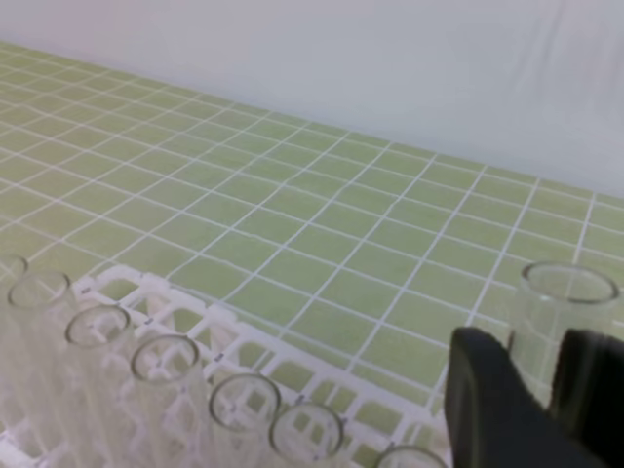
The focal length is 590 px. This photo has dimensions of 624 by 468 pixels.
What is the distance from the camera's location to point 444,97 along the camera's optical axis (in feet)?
1.884

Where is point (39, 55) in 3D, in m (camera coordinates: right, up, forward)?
(-0.349, 0.261, 0.797)

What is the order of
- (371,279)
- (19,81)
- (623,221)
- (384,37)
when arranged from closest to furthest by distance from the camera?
(371,279)
(623,221)
(384,37)
(19,81)

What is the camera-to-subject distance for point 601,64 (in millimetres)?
495

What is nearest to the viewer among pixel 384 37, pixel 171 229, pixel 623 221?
pixel 171 229

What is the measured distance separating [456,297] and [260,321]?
13.4cm

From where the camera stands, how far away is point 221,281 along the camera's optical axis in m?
0.404

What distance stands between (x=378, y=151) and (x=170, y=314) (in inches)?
12.16

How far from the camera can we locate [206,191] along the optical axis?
20.06 inches

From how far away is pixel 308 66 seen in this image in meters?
0.630

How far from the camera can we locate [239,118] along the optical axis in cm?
65.2

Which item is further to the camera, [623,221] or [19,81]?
[19,81]

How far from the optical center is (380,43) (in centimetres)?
57.9

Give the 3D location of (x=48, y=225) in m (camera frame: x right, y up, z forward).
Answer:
(-0.192, 0.019, 0.452)

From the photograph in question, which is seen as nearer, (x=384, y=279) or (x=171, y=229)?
(x=384, y=279)

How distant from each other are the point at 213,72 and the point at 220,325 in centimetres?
41.9

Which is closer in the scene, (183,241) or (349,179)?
(183,241)

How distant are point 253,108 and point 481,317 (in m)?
0.395

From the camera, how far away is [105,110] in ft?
2.128

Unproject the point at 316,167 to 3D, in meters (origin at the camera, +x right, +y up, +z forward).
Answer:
(0.014, 0.079, 0.560)

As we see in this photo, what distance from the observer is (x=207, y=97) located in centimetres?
69.9

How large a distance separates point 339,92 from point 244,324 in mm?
343

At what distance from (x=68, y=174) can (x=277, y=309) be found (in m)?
0.258
